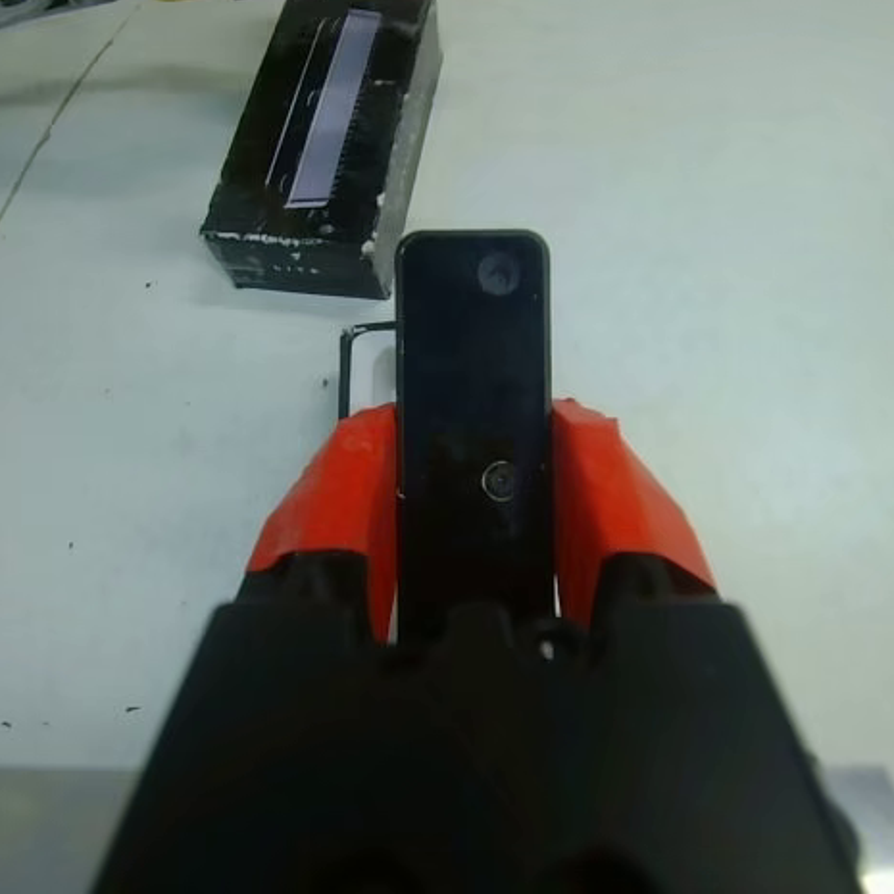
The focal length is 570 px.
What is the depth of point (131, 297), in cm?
19.5
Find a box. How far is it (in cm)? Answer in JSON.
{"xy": [308, 206], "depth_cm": 17.2}
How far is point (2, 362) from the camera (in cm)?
18.9
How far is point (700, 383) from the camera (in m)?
0.169
